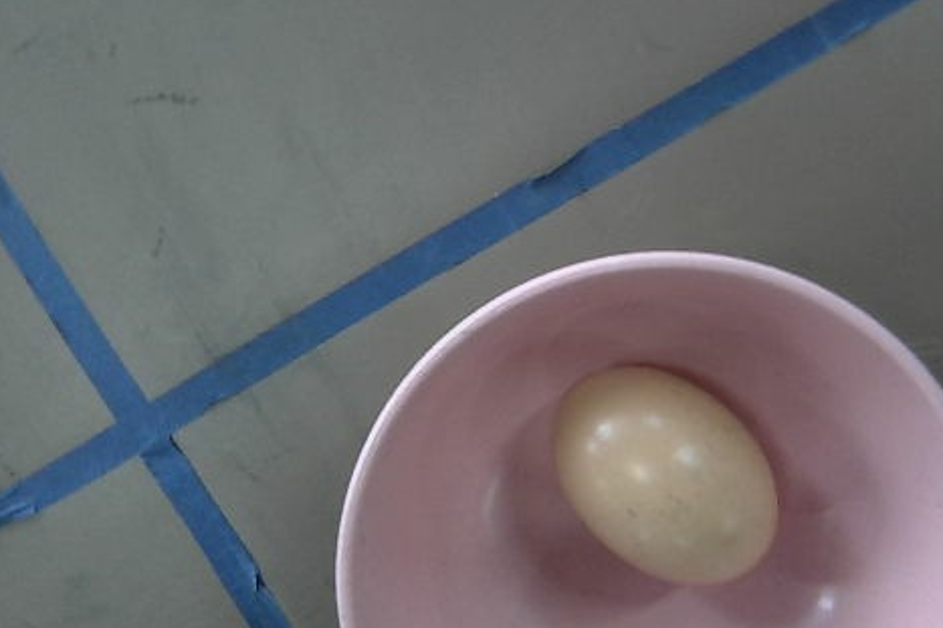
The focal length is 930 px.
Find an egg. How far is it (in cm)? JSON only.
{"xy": [667, 475], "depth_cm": 21.3}
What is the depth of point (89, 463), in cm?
24.9
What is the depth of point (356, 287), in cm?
24.2
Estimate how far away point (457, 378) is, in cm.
19.9
